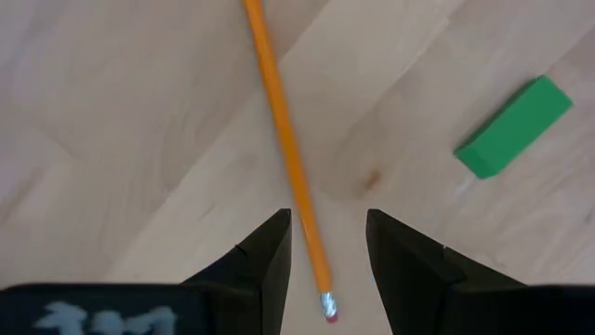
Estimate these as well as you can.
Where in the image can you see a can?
I'd need a view that shows the can, and this one doesn't.
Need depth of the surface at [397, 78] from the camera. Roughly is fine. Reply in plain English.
I'd say 142 millimetres.
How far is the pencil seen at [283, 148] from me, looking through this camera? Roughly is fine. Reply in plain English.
Estimated at 150 millimetres.
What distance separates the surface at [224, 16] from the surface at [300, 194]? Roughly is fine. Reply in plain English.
Estimated: 94 millimetres.
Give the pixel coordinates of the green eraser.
[513, 127]
